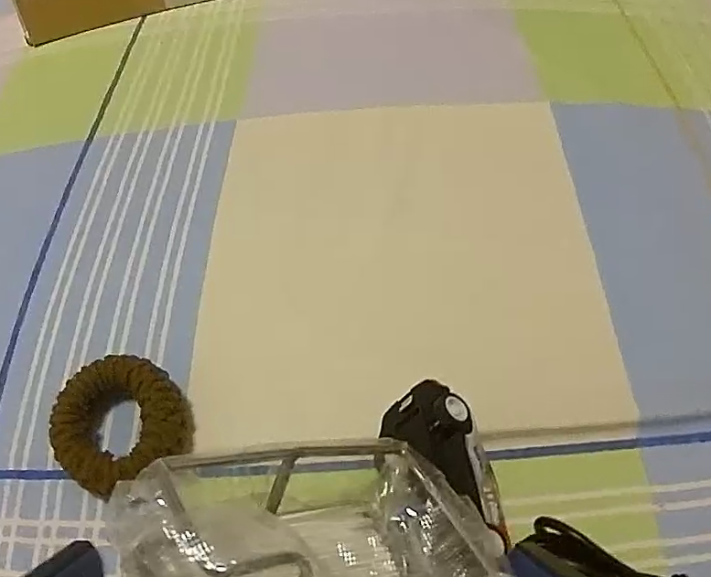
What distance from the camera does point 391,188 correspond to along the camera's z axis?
27.7 centimetres

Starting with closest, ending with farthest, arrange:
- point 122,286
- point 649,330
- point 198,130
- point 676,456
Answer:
point 676,456 < point 649,330 < point 122,286 < point 198,130

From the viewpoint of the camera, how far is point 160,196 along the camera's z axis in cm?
28.2

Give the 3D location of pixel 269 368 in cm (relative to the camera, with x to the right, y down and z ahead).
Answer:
(-2.9, 2.6, 22.6)

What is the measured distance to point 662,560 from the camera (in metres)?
0.178

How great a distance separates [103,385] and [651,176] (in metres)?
0.238

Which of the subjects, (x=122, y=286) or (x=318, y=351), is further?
(x=122, y=286)

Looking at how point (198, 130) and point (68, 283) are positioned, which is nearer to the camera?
point (68, 283)

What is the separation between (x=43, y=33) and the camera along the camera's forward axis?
1.216 ft

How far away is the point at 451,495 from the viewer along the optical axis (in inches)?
6.17

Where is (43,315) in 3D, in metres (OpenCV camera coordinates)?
(-0.120, 0.008, 0.244)

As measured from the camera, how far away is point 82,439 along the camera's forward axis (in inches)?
7.75

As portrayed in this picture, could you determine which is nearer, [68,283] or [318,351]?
[318,351]

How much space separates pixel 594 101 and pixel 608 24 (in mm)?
87

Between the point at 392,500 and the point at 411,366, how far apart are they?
0.074m

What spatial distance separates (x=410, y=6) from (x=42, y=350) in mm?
275

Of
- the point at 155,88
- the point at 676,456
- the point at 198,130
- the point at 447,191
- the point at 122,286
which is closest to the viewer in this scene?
the point at 676,456

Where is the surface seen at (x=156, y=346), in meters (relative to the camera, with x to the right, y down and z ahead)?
(-0.070, 0.019, 0.233)

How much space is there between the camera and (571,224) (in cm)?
26.2

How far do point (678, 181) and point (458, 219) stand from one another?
0.106 m

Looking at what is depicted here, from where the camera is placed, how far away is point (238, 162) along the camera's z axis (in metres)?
0.292

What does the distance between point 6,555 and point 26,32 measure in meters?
0.319

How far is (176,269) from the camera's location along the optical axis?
0.255 metres
